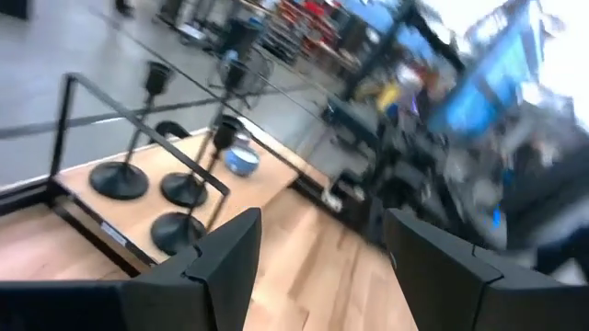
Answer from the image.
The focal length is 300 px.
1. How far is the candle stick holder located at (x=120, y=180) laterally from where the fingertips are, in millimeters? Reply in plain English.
Centering the tool tip on the candle stick holder located at (x=120, y=180) calls for a sideways translation of 273 mm left.
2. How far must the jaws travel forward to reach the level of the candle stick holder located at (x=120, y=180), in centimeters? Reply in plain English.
The approach-axis offset between the TCP and the candle stick holder located at (x=120, y=180) is 30.8 cm.
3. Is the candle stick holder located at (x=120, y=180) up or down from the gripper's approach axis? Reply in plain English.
For pointing at the candle stick holder located at (x=120, y=180), the required vertical shift in the gripper's frame is down.
